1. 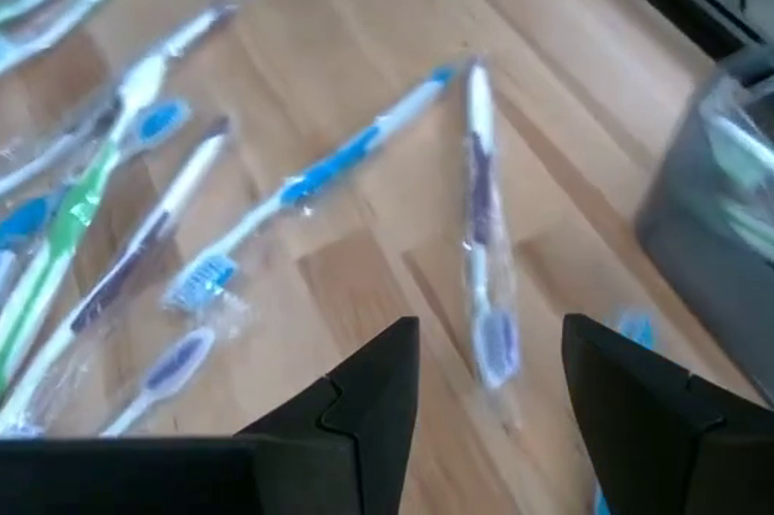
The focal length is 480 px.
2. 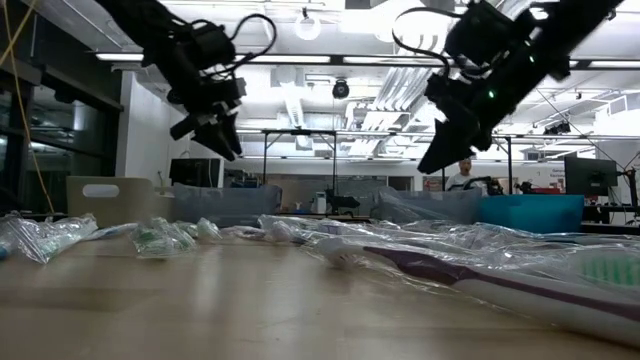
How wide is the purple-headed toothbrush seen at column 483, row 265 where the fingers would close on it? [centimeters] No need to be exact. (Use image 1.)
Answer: around 2 centimeters
